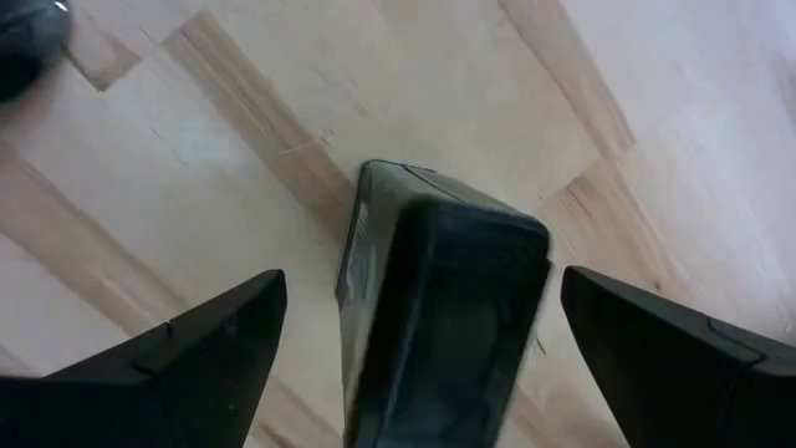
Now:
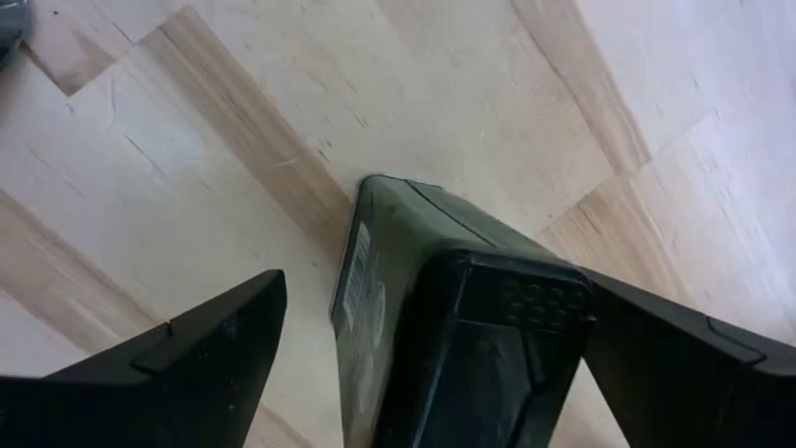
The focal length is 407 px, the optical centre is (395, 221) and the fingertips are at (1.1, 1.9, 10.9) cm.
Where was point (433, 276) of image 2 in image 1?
[409, 228]
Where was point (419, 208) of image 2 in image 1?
[406, 180]
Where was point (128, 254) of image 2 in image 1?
[155, 237]
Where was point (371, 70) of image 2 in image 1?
[368, 63]
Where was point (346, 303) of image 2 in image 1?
[348, 278]
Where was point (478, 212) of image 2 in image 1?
[466, 187]
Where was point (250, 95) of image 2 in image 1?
[259, 88]
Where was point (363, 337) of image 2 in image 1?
[359, 295]
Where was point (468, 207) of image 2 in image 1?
[458, 184]
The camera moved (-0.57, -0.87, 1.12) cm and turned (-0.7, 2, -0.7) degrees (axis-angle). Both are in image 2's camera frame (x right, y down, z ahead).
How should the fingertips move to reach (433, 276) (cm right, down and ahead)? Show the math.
Match in image 1: (409, 228)
Lens distortion: small
With the camera's turn undone = (409, 228) rotated by (0.7, -2, 0.7) degrees = (395, 223)
Parallax in y = 223 - 276 = -53 px
Pixels from centre = 223 - 221 = 2 px
Depth = (focal length × move down - pixels from centre × move ahead) / parallax = (407 × (-0.87) - 2 × 1.12) / (-53) = (-354.09 - 2.24) / (-53) = -356.33 / (-53) = 6.7 cm
Right of the camera = (x - centre x) × depth / focal length = (433 - 395) × 6.7 / 407 = 0.6 cm
Down from the camera = (y - centre y) × depth / focal length = (276 - 221) × 6.7 / 407 = 0.9 cm
Offset = (right, down, depth) - fingertips = (0.6, 0.9, 6.7) - (1.1, 1.9, 10.9) = (-0.5, -1.0, -4.2) cm
Between the fingers? no
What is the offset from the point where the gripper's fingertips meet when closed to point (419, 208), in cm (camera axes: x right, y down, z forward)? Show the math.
Match in image 1: (406, 180)
Lens distortion: small
With the camera's turn undone = (406, 180) rotated by (0.7, -2, 0.7) degrees = (392, 175)
Parallax in y = 175 - 208 = -33 px
Pixels from centre = 175 - 221 = -46 px
Depth = (focal length × move down - pixels from centre × move ahead) / parallax = (407 × (-0.87) - (-46) × 1.12) / (-33) = (-354.09 - (-51.52)) / (-33) = -302.57 / (-33) = 9.2 cm
Right of the camera = (x - centre x) × depth / focal length = (419 - 395) × 9.2 / 407 = 0.5 cm
Down from the camera = (y - centre y) × depth / focal length = (208 - 221) × 9.2 / 407 = -0.3 cm
Offset = (right, down, depth) - fingertips = (0.5, -0.3, 9.2) - (1.1, 1.9, 10.9) = (-0.6, -2.2, -1.7) cm
Between the fingers? no
